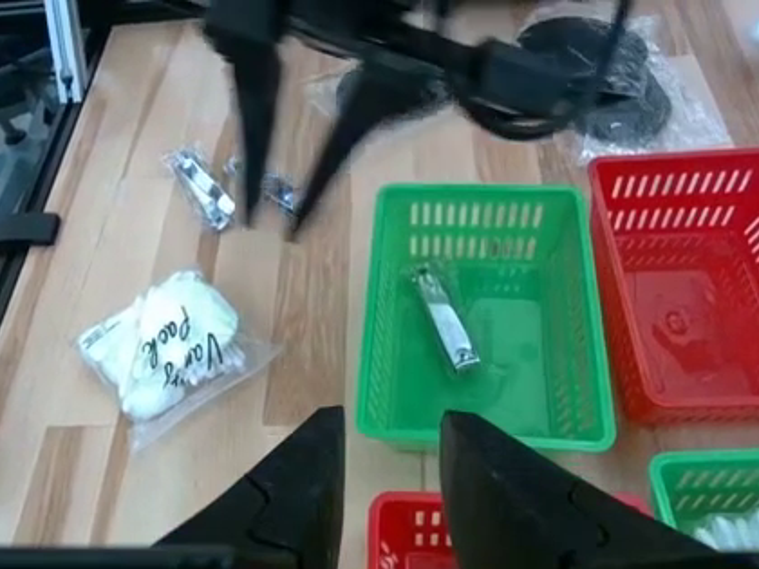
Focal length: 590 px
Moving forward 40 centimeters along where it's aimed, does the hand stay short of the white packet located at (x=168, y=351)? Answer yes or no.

No.

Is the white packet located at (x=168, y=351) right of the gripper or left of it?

Left.

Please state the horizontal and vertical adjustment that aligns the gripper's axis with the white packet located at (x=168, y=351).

10.7 centimeters left / 7.5 centimeters down.

